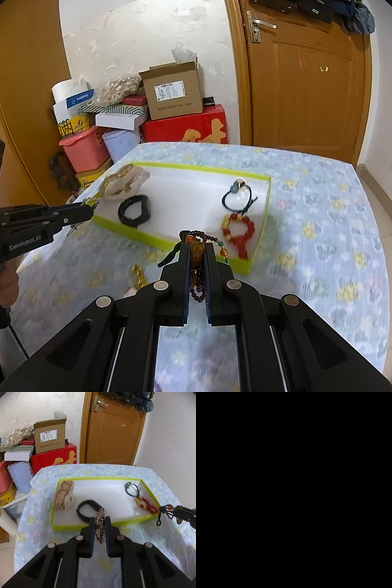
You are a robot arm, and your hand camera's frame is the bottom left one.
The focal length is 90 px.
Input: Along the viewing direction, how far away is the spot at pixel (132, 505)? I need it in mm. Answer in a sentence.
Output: In camera coordinates, the spot at pixel (132, 505) has a depth of 252 millimetres.
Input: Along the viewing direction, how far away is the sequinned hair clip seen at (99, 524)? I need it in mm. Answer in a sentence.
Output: In camera coordinates, the sequinned hair clip seen at (99, 524) has a depth of 120 millimetres.
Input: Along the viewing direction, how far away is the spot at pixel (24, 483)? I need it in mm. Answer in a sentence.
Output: In camera coordinates, the spot at pixel (24, 483) has a depth of 538 millimetres.
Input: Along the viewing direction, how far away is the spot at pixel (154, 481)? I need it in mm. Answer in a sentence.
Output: In camera coordinates, the spot at pixel (154, 481) has a depth of 382 millimetres.
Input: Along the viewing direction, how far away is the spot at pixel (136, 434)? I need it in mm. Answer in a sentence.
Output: In camera coordinates, the spot at pixel (136, 434) has a depth of 1062 millimetres.
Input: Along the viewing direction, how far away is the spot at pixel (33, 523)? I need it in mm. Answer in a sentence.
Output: In camera coordinates, the spot at pixel (33, 523) has a depth of 173 millimetres.
